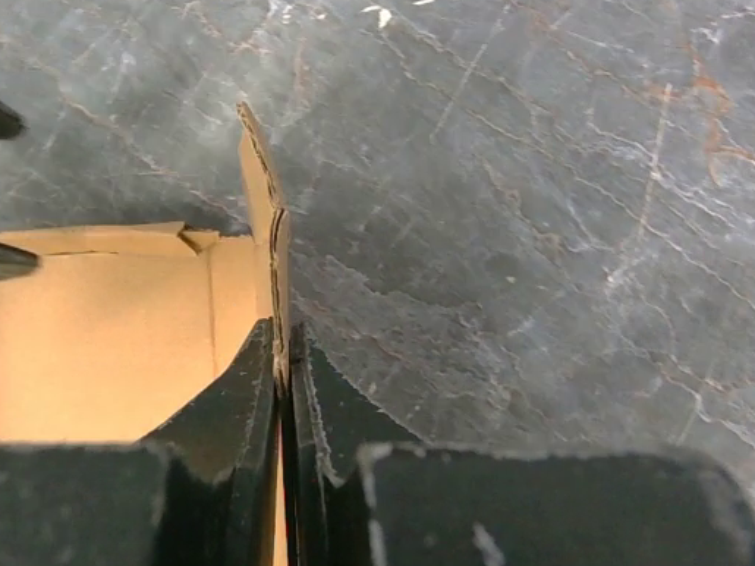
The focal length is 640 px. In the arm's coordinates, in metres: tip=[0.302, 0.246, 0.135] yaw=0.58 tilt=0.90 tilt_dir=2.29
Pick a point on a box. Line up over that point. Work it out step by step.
Box: at (141, 302)
Going straight down, the gripper lands at: (338, 299)
Error right in the picture: about -0.090 m
Error up in the picture: about -0.002 m
Picture right, in the arm's axes = (cos(yaw), sin(yaw)) = (cos(0.58), sin(0.58)) = (0.836, 0.548)
Picture up, in the arm's axes = (-sin(yaw), cos(yaw)) = (-0.548, 0.836)
Move = error right * picture right + error up * picture up = -0.090 * (0.836, 0.548) + (-0.002) * (-0.548, 0.836) = (-0.074, -0.051) m
Goal = tip + move = (0.302, 0.246) + (-0.074, -0.051) = (0.228, 0.195) m
Distance to move = sqrt((-0.074)^2 + (-0.051)^2) = 0.090 m
Already lined up (within 0.02 m)? 0.090 >= 0.02, so no
